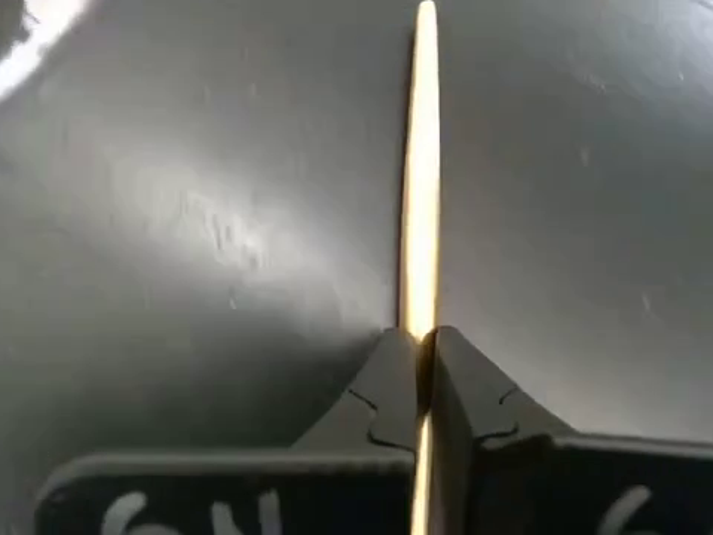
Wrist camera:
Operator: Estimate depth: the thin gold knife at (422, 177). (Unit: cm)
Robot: About 11.5 cm.
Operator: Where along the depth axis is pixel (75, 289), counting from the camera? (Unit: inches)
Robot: About 4.0 in.
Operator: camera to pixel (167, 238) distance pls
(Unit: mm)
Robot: About 105 mm.
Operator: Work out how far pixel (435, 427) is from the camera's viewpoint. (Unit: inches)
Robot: About 3.5 in.
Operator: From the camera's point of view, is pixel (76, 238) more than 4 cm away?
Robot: Yes.
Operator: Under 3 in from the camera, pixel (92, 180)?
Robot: No.
